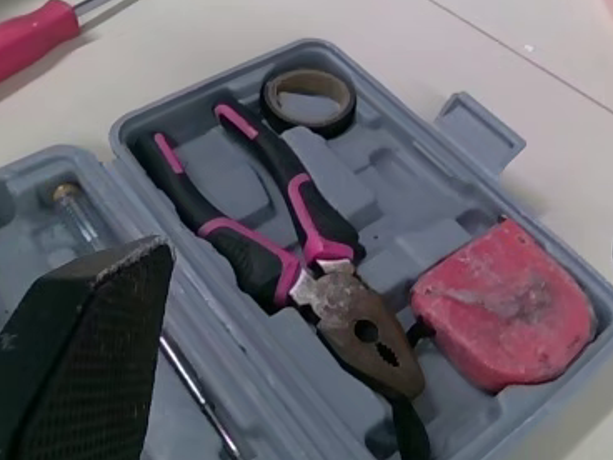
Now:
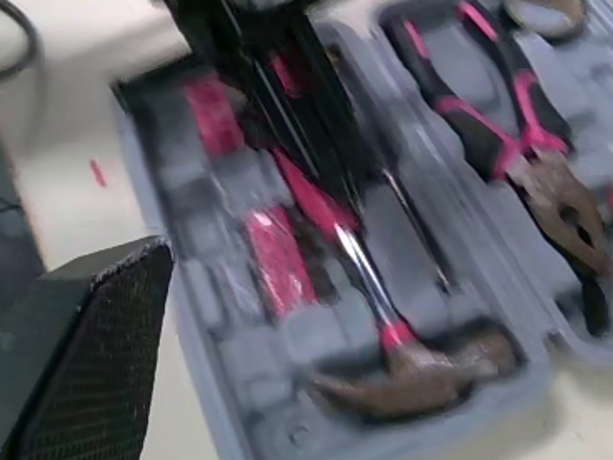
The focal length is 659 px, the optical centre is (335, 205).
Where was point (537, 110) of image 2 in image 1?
[313, 214]
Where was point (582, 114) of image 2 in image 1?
[364, 208]
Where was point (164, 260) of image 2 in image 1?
on the gripper
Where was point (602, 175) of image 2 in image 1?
[395, 276]
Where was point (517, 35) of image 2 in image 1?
[283, 132]
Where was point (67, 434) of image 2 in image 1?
on the gripper
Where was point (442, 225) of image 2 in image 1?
[220, 378]
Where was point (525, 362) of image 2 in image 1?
out of view
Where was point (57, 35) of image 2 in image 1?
out of view
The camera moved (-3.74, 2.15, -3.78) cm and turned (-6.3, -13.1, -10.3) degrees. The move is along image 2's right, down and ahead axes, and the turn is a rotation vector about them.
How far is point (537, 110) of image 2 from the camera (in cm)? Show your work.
In image 1: (313, 214)
Lens distortion: small
Corrected for the turn = (313, 214) rotated by (6.3, 13.1, 10.3) degrees = (470, 151)
Disparity in x = 470 - 537 = -67 px
Pixels from centre = 470 - 335 = 135 px
Depth = (focal length * move right - pixels from centre * move ahead) / disparity = (659 * (-3.74) - 135 * (-3.78)) / (-67) = (-2464.66 - (-510.3)) / (-67) = -1954.36 / (-67) = 29.2 cm
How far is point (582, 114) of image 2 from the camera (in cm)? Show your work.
In image 1: (364, 208)
Lens distortion: small
Corrected for the turn = (364, 208) rotated by (6.3, 13.1, 10.3) degrees = (525, 153)
Disparity in x = 525 - 582 = -57 px
Pixels from centre = 525 - 335 = 190 px
Depth = (focal length * move right - pixels from centre * move ahead) / disparity = (659 * (-3.74) - 190 * (-3.78)) / (-57) = (-2464.66 - (-718.2)) / (-57) = -1746.46 / (-57) = 30.6 cm
